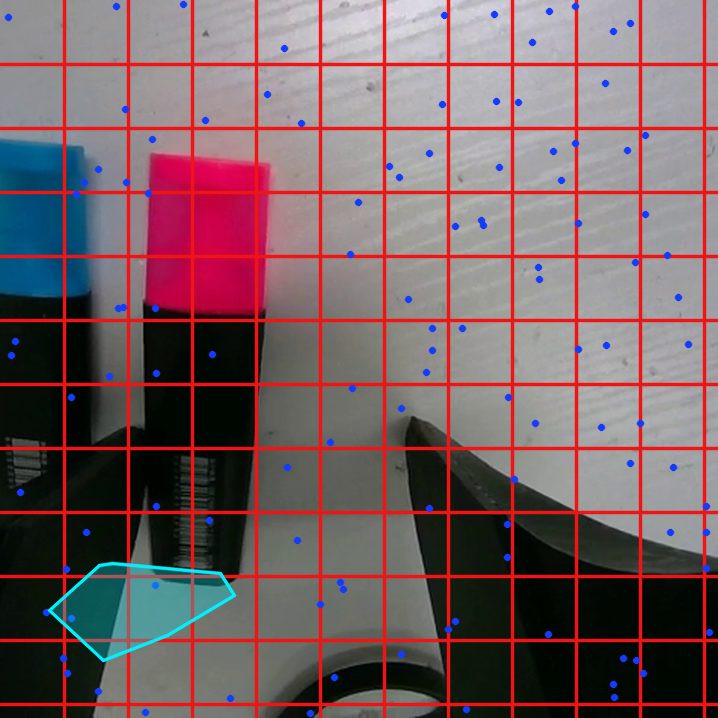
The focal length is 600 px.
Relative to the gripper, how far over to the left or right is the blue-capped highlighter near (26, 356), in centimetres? That's 5.4 centimetres to the left.
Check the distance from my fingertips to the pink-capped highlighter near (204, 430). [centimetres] About 2.2 centimetres from the pink-capped highlighter near (204, 430).
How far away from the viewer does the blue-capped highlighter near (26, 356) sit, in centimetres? That's 13.1 centimetres.
